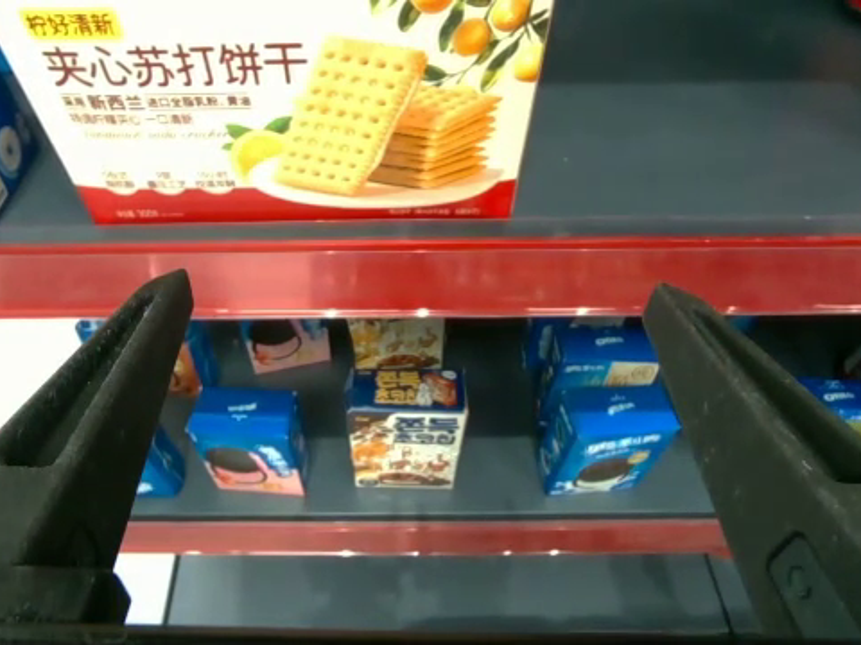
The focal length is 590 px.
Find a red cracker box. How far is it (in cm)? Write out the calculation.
Location: (234, 110)
Opposite edges: (36, 111), (530, 111)
Size in pixels = 530 - 36 = 494 px
True size: about 20.2 cm
Depth = focal length * true size / size in pixels = 590 * 20.2 / 494 = 24.1 cm
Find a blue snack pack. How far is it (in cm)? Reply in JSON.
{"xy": [612, 429], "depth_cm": 53.3}
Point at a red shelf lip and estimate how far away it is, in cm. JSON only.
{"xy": [533, 276], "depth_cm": 29.2}
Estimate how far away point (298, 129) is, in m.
0.246
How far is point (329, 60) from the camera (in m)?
0.222
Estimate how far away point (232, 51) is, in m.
0.219
